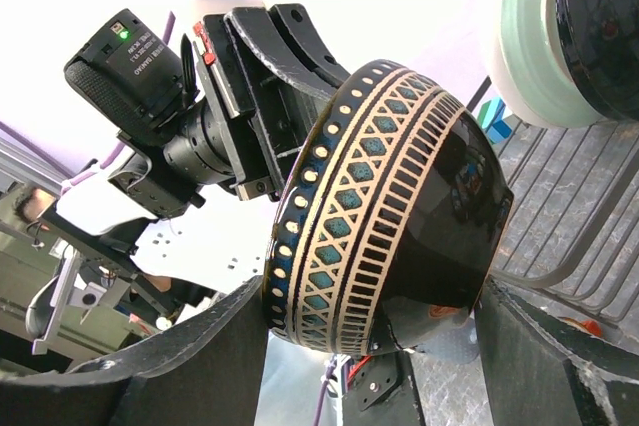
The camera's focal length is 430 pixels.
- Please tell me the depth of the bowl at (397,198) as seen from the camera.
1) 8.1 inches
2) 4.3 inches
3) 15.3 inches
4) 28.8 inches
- 2) 4.3 inches
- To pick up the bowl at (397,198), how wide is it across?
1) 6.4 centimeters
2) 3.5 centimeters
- 1) 6.4 centimeters
